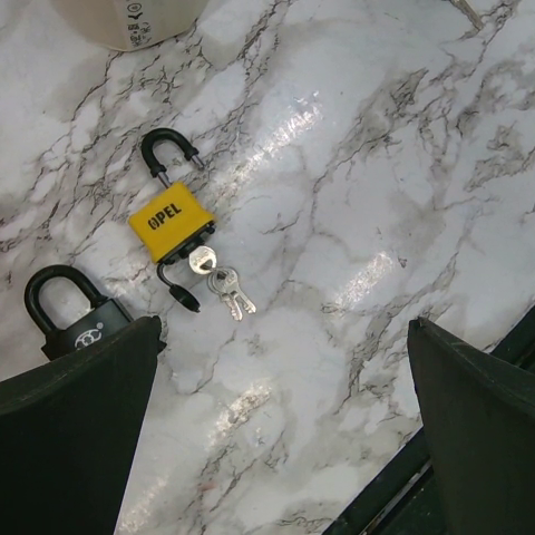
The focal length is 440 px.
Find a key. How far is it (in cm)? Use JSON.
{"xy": [223, 281], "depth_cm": 30.8}
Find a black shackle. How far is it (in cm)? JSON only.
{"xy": [55, 272], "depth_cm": 27.6}
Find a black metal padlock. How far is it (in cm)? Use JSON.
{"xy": [109, 318], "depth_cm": 27.3}
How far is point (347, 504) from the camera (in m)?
0.333
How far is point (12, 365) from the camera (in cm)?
28.2
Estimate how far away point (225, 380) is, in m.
0.312
